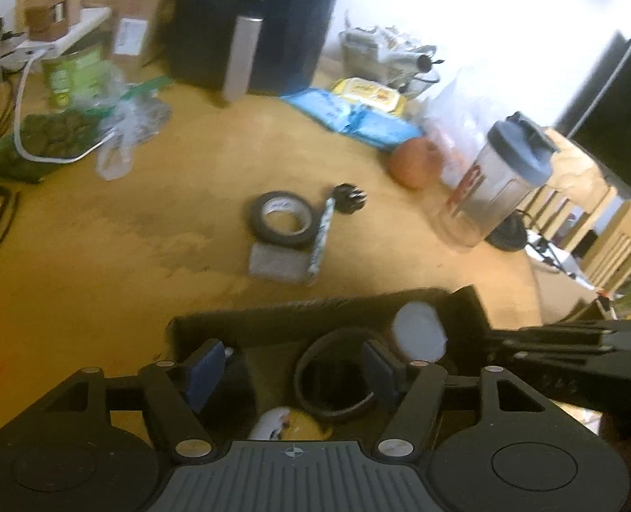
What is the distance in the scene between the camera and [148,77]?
48.7cm

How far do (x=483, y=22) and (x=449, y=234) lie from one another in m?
0.712

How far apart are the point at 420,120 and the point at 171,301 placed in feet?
1.642

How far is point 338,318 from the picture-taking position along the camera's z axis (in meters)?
0.276

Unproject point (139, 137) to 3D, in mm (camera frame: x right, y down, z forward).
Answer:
(-225, -156, 383)

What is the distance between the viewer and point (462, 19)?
678mm

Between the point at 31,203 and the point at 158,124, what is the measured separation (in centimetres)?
20.1

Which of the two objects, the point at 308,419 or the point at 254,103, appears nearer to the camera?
the point at 308,419

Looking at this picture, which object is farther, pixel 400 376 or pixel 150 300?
pixel 150 300

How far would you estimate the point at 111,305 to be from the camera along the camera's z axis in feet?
0.867

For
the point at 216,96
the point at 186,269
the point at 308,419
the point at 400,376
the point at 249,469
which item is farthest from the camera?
the point at 216,96

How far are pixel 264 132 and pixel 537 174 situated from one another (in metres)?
0.366

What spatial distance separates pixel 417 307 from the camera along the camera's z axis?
0.922 ft

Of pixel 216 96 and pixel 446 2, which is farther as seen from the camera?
pixel 446 2

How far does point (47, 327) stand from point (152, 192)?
189 mm

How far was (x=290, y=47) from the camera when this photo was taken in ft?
1.526

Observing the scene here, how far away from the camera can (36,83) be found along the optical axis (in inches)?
15.98

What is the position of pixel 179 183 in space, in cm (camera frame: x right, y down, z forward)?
(-15.6, -8.5, 36.8)

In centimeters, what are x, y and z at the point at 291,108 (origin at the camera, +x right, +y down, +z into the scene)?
(-3.8, -24.6, 53.2)

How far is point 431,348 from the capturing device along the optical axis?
0.263m

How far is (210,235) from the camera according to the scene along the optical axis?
341mm

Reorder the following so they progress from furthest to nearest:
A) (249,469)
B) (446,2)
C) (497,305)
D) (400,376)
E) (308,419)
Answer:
1. (446,2)
2. (497,305)
3. (308,419)
4. (400,376)
5. (249,469)

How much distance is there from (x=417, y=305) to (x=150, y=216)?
27.8cm
